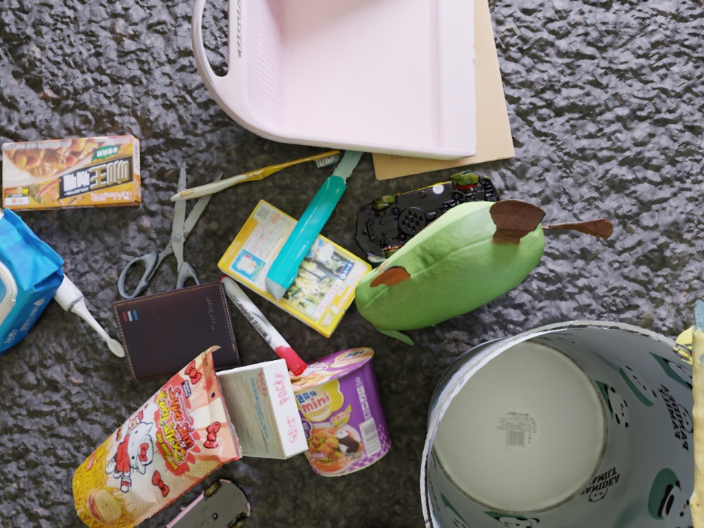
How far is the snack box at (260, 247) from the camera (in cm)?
71.0
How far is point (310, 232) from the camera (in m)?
0.693
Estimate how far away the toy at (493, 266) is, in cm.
61.6
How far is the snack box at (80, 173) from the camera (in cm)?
75.2
